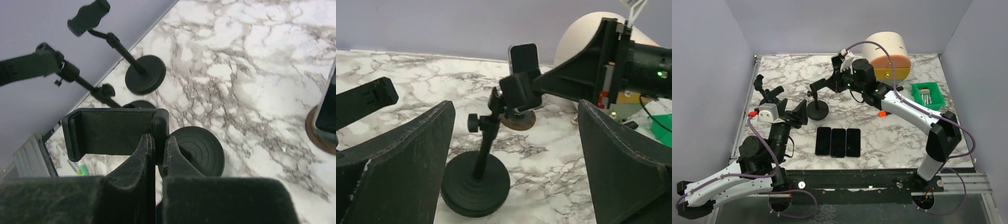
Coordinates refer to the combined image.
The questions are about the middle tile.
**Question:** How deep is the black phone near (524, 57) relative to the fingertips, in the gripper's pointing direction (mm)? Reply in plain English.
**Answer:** Ignoring sideways offset, the black phone near (524, 57) is ahead of the fingertips along the gripper's pointing direction by 318 mm.

